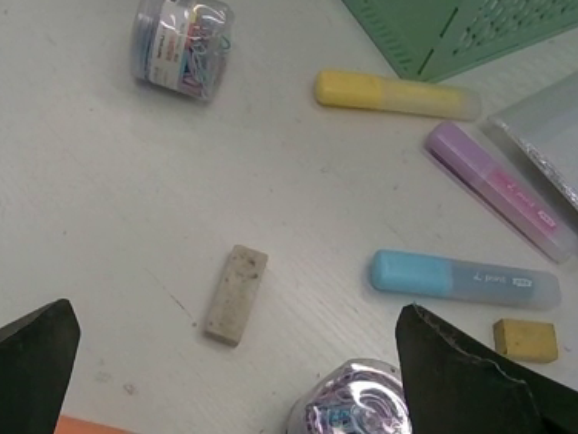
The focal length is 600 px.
### Does nudging the yellow highlighter at x=338, y=88 on its left side, as the camera sees it, move it farther or closer, relative to the small grey eraser at x=232, y=303?
(A) farther
(B) closer
A

### If the small grey eraser at x=232, y=303 and the yellow highlighter at x=338, y=88 swapped places, which way would the yellow highlighter at x=338, y=88 have to move across the image, left or right?
(A) left
(B) right
A

### If you push the light blue marker at x=423, y=274 sideways from its left side, as seen from the camera, does it move away from the gripper or toward the gripper?
(A) toward the gripper
(B) away from the gripper
B

